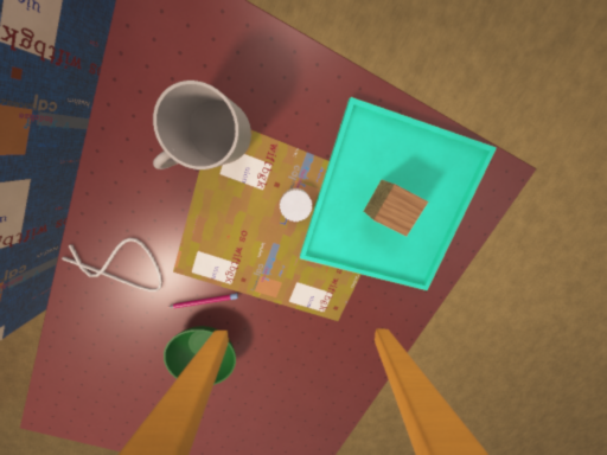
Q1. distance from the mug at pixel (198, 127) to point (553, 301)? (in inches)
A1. The vector from the mug at pixel (198, 127) to point (553, 301) has a length of 81.7 in.

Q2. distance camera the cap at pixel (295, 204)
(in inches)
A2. Judging by eye, the cap at pixel (295, 204) is 15.3 in from the camera.

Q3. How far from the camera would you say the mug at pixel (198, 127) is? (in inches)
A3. The distance between the lens and the mug at pixel (198, 127) is 14.3 in.

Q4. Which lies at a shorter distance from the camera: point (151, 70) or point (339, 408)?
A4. For point (151, 70) versus point (339, 408), closer to the camera is point (151, 70).

